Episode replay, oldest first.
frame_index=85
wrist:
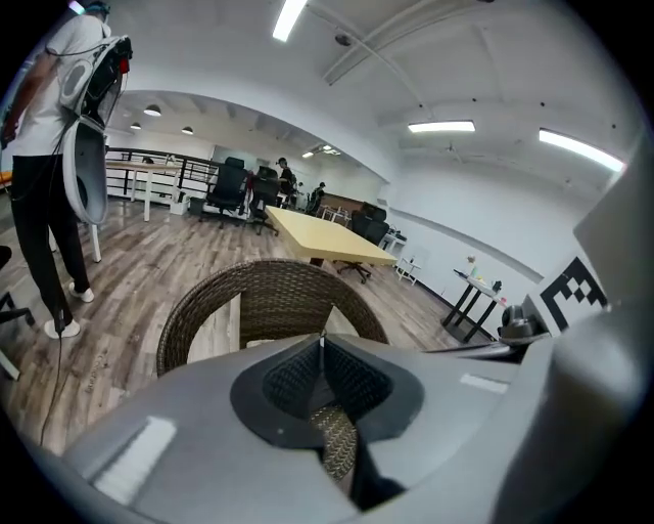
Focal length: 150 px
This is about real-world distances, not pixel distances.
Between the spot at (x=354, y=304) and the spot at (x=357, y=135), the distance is 3.98 m.
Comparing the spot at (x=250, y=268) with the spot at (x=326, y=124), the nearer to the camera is the spot at (x=250, y=268).
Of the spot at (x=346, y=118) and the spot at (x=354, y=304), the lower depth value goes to the spot at (x=354, y=304).
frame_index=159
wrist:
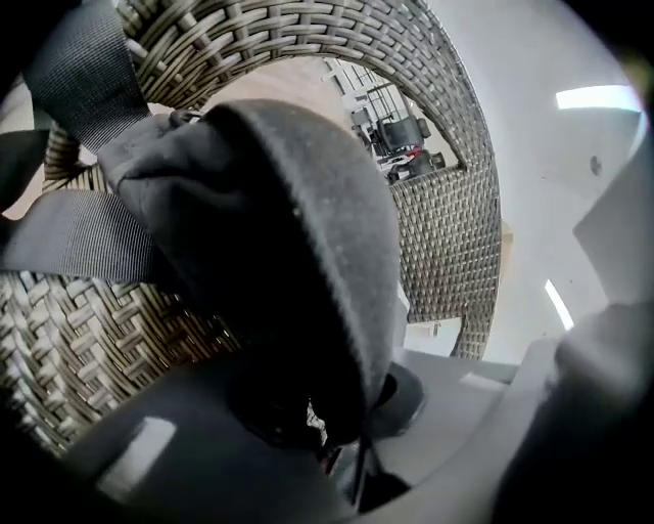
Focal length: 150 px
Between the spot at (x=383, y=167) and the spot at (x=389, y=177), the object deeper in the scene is the spot at (x=383, y=167).
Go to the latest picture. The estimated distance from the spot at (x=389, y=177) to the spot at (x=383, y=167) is 0.79 m.
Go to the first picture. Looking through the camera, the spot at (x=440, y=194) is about 2.95 m away.
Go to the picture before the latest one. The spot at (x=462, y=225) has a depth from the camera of 2.56 m.
